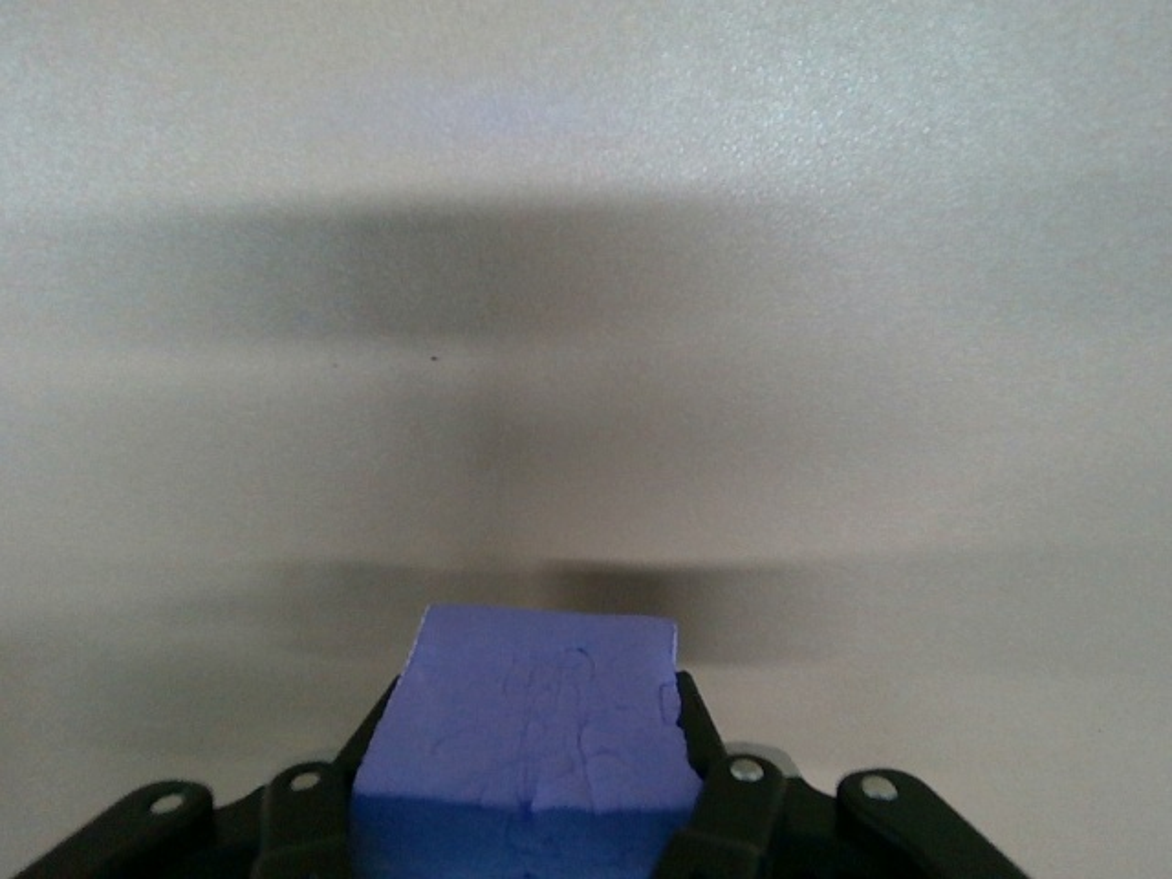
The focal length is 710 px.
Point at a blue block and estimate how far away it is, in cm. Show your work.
Pixel: (526, 755)
Opposite edges: (372, 742), (683, 742)
Span in the image = 683 - 372 = 311 px
True span ≈ 5.3 cm
Depth = focal length · true span / span in the image = 710 · 5.3 / 311 = 12.1 cm
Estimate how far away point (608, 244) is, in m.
0.158
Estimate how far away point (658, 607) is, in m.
0.188
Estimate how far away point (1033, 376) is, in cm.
16.0
